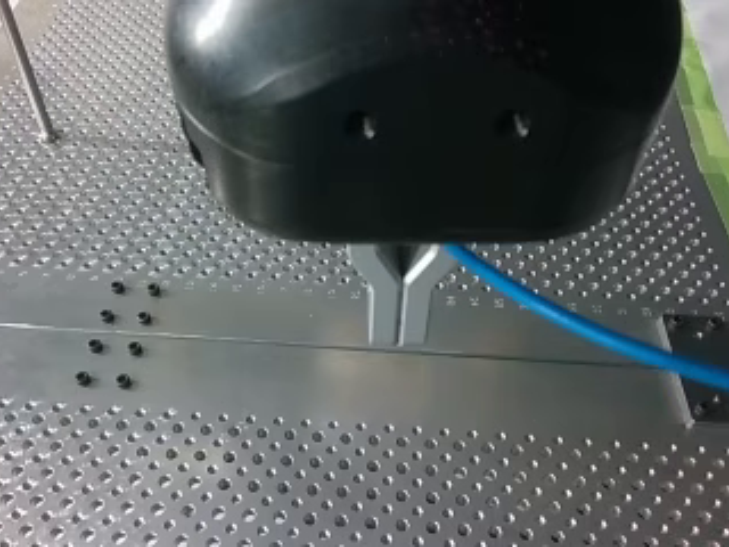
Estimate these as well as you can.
**Question:** Find the distance between point column 429, row 436 and point column 219, row 279. Answer in cm. Number only.
**Answer:** 22.2

**Question:** Find the distance between point column 340, row 260 and point column 28, row 71. Answer in cm. Number only.
**Answer:** 34.4

**Question:** Find the distance between point column 561, row 502 and point column 176, row 176. Answer in cm. Number only.
**Answer:** 44.9

